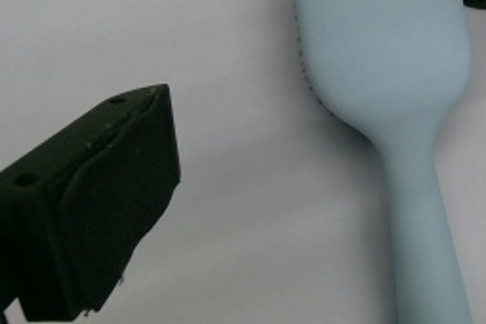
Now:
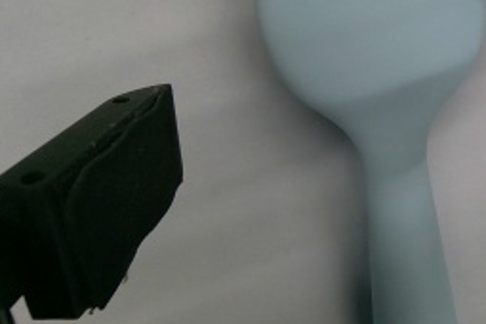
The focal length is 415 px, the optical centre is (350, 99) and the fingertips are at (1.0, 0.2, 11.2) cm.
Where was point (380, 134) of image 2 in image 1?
[397, 138]
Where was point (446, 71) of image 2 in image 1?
[446, 85]
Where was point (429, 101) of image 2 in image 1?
[434, 110]
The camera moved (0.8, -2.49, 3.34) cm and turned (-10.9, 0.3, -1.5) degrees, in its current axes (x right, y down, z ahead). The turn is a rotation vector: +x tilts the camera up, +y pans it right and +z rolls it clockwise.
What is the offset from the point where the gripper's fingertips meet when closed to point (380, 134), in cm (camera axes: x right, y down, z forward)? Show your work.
Match in image 1: (397, 138)
Lens distortion: small
With the camera's turn undone = (397, 138) rotated by (10.9, -0.3, 1.5) degrees = (395, 60)
Disparity in y = 60 - 134 = -74 px
Pixels from centre = 60 - 99 = -39 px
Depth = (focal length * move down - pixels from centre * move ahead) / disparity = (415 * (-2.49) - (-39) * 3.34) / (-74) = (-1033.35 - (-130.26)) / (-74) = -903.09 / (-74) = 12.2 cm
Right of the camera = (x - centre x) * depth / focal length = (380 - 350) * 12.2 / 415 = 0.9 cm
Down from the camera = (y - centre y) * depth / focal length = (134 - 99) * 12.2 / 415 = 1.0 cm
Offset = (right, down, depth) - fingertips = (0.9, 1.0, 12.2) - (1.0, 0.2, 11.2) = (-0.1, 0.8, 1.0) cm
Between the fingers? maybe
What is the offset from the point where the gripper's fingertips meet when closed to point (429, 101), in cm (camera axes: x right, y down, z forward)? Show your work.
Match in image 1: (434, 110)
Lens distortion: small
With the camera's turn undone = (434, 110) rotated by (10.9, -0.3, 1.5) degrees = (434, 33)
Disparity in y = 33 - 101 = -68 px
Pixels from centre = 33 - 99 = -66 px
Depth = (focal length * move down - pixels from centre * move ahead) / disparity = (415 * (-2.49) - (-66) * 3.34) / (-68) = (-1033.35 - (-220.44)) / (-68) = -812.91 / (-68) = 12.0 cm
Right of the camera = (x - centre x) * depth / focal length = (429 - 350) * 12.0 / 415 = 2.3 cm
Down from the camera = (y - centre y) * depth / focal length = (101 - 99) * 12.0 / 415 = 0.1 cm
Offset = (right, down, depth) - fingertips = (2.3, 0.1, 12.0) - (1.0, 0.2, 11.2) = (1.3, -0.1, 0.8) cm
Between the fingers? maybe
